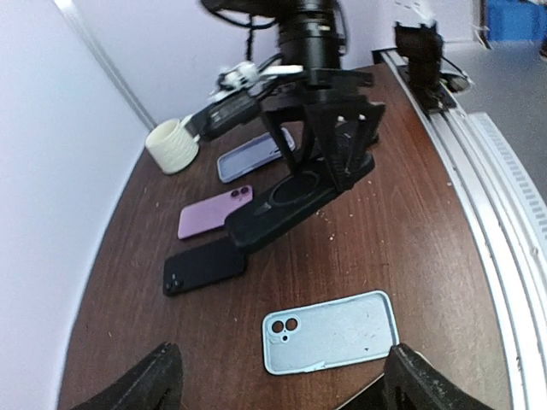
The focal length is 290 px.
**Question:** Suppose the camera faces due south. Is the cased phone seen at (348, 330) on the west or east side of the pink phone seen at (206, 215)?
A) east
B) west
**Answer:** B

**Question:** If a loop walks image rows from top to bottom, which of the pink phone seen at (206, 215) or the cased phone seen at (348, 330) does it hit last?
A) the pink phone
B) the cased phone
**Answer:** B

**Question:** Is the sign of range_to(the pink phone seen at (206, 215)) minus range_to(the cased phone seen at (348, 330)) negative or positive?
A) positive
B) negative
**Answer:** A

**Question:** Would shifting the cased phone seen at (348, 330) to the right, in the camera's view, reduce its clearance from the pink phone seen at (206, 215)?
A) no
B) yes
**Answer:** A

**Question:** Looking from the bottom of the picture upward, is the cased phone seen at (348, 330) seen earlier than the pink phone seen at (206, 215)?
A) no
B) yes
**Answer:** B

